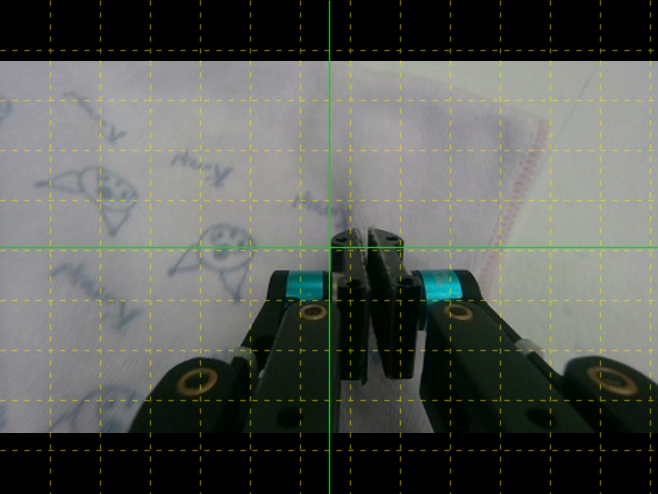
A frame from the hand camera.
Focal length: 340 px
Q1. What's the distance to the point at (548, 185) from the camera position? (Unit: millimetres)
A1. Roughly 125 mm

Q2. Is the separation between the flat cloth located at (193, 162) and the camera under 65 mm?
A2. Nope

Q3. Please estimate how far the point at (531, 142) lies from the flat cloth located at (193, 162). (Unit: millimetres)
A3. Roughly 131 mm

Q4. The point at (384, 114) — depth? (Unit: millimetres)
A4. Roughly 140 mm

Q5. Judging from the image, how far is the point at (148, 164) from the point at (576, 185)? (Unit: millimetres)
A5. Roughly 158 mm

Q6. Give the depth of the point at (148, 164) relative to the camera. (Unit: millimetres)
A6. Roughly 123 mm

